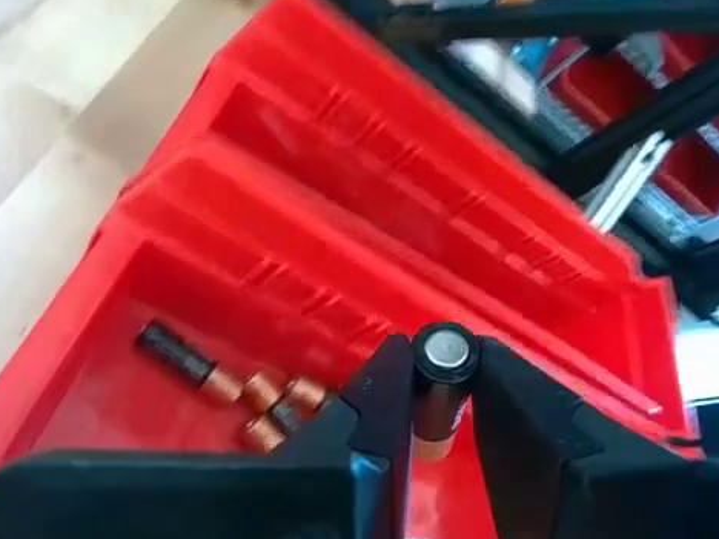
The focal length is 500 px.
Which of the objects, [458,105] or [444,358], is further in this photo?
[458,105]

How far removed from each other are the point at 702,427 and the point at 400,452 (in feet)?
7.154

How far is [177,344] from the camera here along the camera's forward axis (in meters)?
0.214

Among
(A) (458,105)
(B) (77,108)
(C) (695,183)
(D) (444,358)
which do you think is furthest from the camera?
(C) (695,183)

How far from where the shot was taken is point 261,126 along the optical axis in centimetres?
26.6

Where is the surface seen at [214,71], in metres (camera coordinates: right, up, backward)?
(-0.069, 0.094, -0.239)

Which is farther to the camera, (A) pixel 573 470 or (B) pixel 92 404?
(B) pixel 92 404

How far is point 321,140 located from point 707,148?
255.6cm

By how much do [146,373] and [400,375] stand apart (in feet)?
0.536

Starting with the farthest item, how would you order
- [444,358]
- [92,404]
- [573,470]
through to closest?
[92,404], [444,358], [573,470]

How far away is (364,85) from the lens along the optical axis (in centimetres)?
23.9

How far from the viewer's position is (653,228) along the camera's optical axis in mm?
535

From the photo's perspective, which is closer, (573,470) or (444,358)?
(573,470)

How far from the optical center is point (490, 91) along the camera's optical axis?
1.509ft

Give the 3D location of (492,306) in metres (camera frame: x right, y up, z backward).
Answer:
(0.055, -0.015, -0.202)

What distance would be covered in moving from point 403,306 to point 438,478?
13.6 centimetres

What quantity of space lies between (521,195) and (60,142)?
0.768ft

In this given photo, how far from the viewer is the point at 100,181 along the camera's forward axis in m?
0.238

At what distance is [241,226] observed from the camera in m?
0.174

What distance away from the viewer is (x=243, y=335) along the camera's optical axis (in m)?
0.225

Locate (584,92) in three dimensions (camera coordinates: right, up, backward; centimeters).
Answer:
(88.6, 69.5, -191.6)

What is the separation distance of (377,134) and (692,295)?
47.7cm

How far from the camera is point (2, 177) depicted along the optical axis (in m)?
0.215
